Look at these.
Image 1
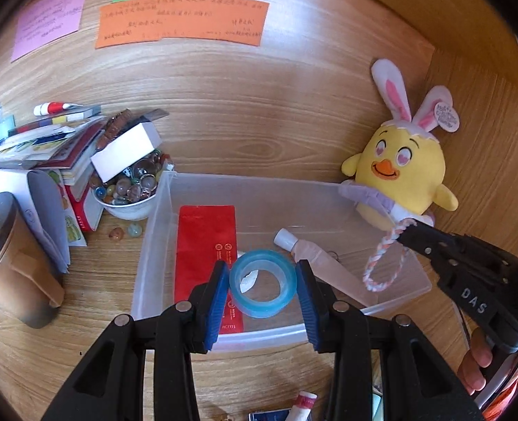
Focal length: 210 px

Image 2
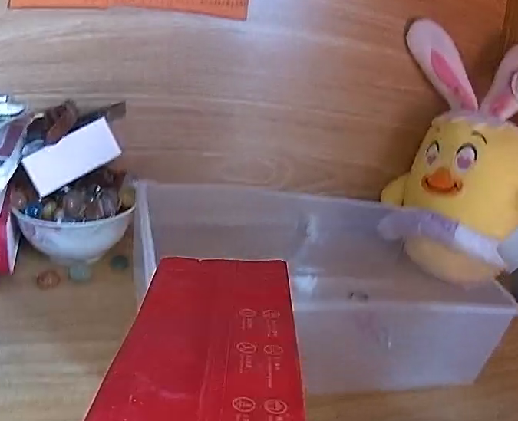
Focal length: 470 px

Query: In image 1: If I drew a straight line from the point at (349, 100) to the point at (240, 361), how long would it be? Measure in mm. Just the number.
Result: 365
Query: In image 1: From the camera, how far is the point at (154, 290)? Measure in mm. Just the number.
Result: 132
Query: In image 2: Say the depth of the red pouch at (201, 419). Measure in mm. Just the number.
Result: 100
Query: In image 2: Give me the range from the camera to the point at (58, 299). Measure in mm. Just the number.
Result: 322
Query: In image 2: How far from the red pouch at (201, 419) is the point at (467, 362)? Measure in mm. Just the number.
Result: 270
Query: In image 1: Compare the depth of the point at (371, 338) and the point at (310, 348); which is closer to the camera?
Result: point at (371, 338)
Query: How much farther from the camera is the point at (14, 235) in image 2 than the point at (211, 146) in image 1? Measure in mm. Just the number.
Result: 60
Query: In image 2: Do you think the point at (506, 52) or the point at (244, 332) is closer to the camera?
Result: point at (244, 332)
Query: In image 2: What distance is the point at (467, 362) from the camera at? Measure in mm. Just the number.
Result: 305
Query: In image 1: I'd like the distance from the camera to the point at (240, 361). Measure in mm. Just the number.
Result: 150
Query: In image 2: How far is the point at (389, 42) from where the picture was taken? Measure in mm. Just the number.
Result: 470
